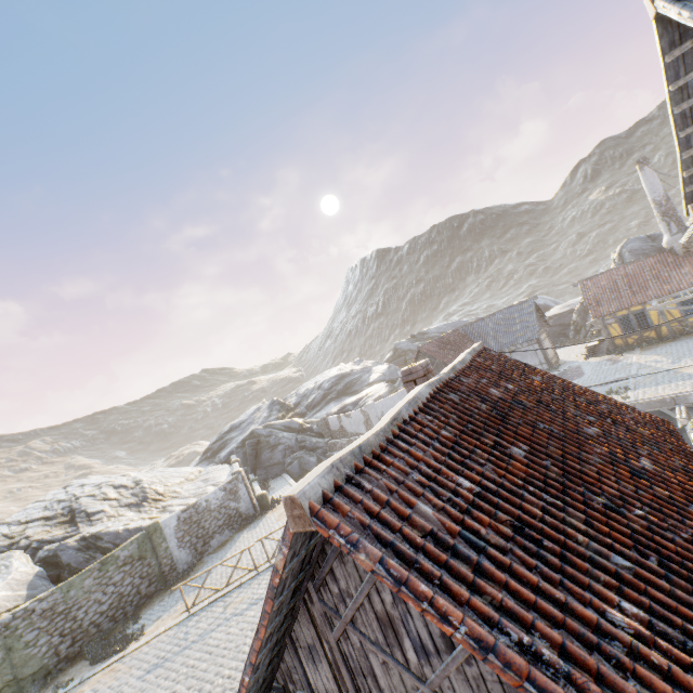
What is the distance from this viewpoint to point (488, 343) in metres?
31.1

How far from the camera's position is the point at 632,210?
79125 mm

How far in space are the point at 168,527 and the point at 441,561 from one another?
20.8 meters

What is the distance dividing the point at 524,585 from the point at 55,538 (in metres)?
27.3

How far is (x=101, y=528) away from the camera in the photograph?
63.5ft

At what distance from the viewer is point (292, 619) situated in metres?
4.26

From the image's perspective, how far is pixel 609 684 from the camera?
89.0 inches

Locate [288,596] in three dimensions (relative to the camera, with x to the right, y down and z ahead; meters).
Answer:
(-0.63, 2.70, 3.75)

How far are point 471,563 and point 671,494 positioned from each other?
395cm

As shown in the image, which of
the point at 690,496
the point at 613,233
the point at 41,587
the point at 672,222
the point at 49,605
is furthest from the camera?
the point at 613,233

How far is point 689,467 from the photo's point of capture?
5652mm

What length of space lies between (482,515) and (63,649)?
20.2m

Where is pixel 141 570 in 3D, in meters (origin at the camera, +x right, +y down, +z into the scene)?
(-10.22, 11.13, 17.25)

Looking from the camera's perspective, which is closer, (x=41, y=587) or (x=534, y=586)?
(x=534, y=586)

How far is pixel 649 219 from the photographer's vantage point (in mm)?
71812

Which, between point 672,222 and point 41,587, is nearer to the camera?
point 41,587

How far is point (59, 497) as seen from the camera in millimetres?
25719

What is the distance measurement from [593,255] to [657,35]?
8553 centimetres

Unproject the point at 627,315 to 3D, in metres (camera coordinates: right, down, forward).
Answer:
(20.16, -2.21, 24.86)

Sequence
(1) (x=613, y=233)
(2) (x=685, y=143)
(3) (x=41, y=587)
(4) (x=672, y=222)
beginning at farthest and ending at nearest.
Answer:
1. (1) (x=613, y=233)
2. (4) (x=672, y=222)
3. (3) (x=41, y=587)
4. (2) (x=685, y=143)

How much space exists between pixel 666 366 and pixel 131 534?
30984 mm

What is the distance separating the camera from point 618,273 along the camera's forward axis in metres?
25.9

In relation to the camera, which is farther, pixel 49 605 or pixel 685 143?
pixel 49 605
